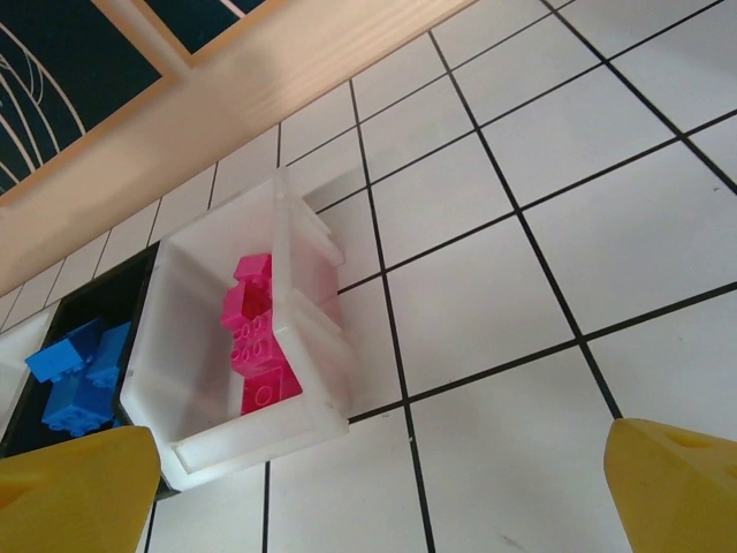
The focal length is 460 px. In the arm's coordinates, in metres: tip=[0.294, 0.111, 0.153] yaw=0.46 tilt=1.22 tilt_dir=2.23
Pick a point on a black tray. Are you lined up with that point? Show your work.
Black tray: at (114, 295)
Spot straight below the gripper: below the picture
Offset right in the picture ≈ -0.287 m
Offset up in the picture ≈ 0.206 m
Picture right, in the arm's axes = (cos(yaw), sin(yaw)) = (cos(0.46), sin(0.46)) = (0.896, 0.444)
Picture up, in the arm's axes = (-sin(yaw), cos(yaw)) = (-0.444, 0.896)
Move = offset right × picture right + offset up × picture up = -0.287 × (0.896, 0.444) + 0.206 × (-0.444, 0.896) = (-0.349, 0.057) m
New position = tip + move = (0.294, 0.111) + (-0.349, 0.057) = (-0.055, 0.168) m
Length of the move = √((-0.349)² + 0.057²) = 0.354 m
Lined up (within 0.02 m)? 0.354 ≥ 0.02, so no
